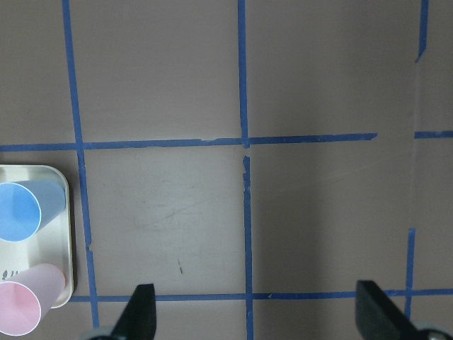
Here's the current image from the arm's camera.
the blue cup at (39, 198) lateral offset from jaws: 25 cm left
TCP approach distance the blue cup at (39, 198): 25 cm
